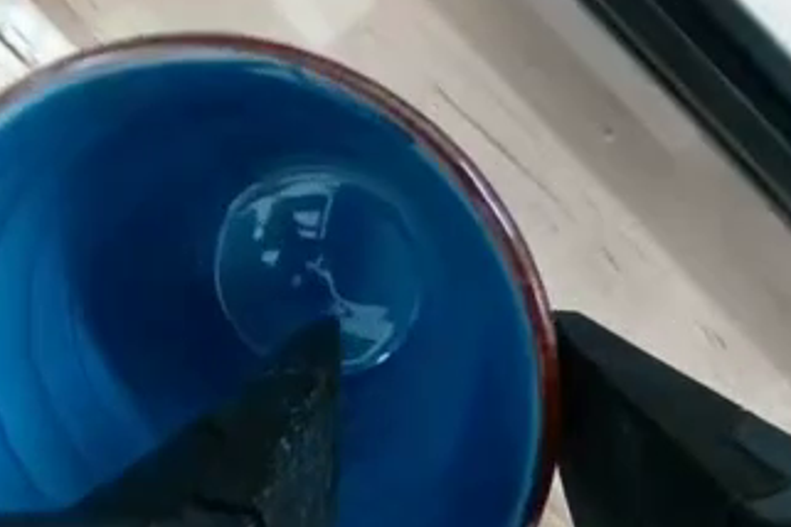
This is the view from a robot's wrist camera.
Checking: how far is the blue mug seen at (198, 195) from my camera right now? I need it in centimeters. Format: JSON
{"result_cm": 14.5}
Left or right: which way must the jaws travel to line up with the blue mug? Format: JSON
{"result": "left"}
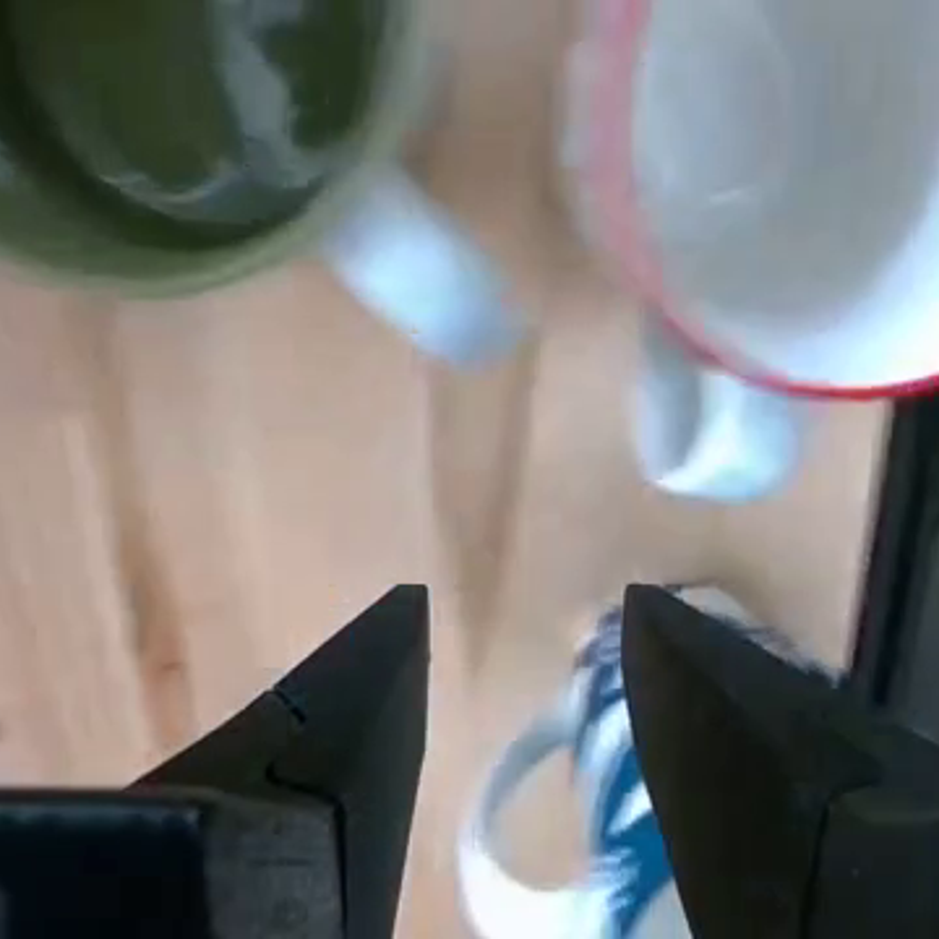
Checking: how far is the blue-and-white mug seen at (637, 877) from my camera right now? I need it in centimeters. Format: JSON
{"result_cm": 16.9}
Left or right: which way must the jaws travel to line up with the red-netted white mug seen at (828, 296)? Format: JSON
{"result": "right"}
